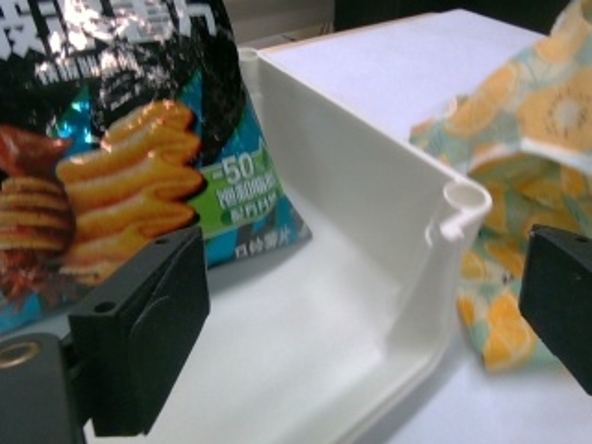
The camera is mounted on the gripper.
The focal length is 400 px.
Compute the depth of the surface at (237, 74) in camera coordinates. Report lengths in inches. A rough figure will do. 8 in
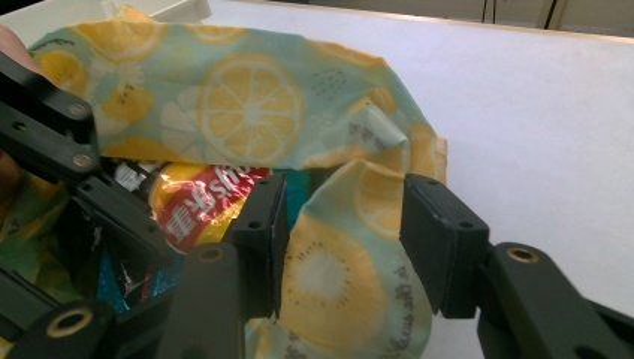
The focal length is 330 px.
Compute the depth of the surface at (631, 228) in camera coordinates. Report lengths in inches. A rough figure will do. 7 in
